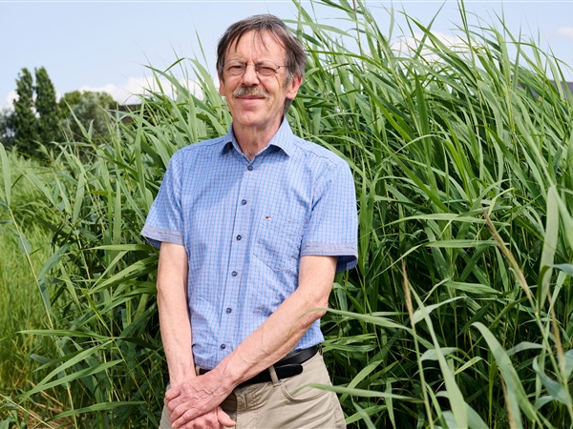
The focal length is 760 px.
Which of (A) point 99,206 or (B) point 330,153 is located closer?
(B) point 330,153

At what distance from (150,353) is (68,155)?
103 centimetres

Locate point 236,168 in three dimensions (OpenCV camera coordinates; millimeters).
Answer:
(-143, -132, 2155)

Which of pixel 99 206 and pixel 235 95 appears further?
pixel 99 206

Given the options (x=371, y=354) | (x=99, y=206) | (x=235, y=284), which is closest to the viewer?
(x=235, y=284)

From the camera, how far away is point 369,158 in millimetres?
2632

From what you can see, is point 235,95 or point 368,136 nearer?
point 235,95

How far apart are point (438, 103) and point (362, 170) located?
45cm

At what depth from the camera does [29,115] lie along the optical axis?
137 ft

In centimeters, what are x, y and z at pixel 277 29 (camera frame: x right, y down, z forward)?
(-2, -51, 208)

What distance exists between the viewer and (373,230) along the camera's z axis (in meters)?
2.22

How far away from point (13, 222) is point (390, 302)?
1.40 metres

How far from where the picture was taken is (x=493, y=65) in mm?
2840

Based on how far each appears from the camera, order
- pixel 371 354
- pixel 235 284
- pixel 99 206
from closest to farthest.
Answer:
1. pixel 235 284
2. pixel 371 354
3. pixel 99 206

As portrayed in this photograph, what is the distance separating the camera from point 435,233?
2305mm

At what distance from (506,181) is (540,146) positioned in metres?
0.17

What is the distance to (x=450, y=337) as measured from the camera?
2.33 meters

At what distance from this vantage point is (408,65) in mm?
2921

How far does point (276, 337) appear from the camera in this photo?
191cm

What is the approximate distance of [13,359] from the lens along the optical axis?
4285mm

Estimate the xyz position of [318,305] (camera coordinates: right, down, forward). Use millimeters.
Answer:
(83, 238, 1971)

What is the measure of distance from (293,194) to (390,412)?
24.8 inches

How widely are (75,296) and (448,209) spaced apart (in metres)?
1.31
